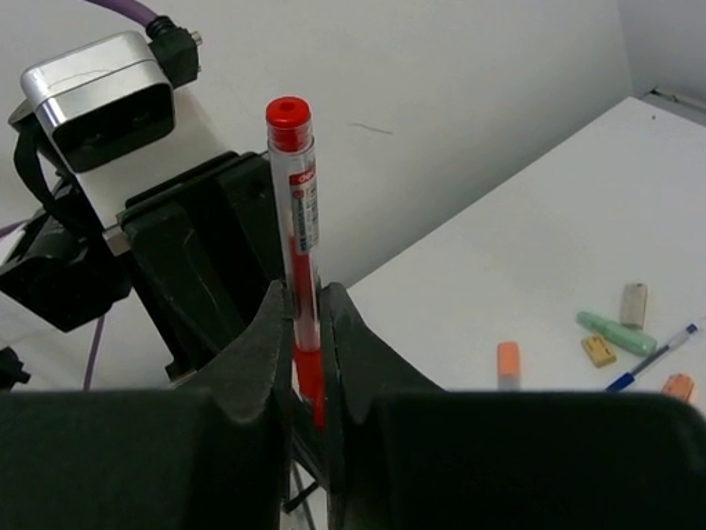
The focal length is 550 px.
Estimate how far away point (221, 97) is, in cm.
74.0
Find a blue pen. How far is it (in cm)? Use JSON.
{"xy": [681, 338], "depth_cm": 55.3}
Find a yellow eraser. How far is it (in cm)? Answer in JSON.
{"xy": [594, 345], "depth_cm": 58.4}
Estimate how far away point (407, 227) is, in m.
0.948
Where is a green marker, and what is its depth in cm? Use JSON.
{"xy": [632, 340], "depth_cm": 56.4}
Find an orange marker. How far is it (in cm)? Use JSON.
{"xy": [506, 352], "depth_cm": 63.2}
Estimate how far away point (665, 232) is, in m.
0.646
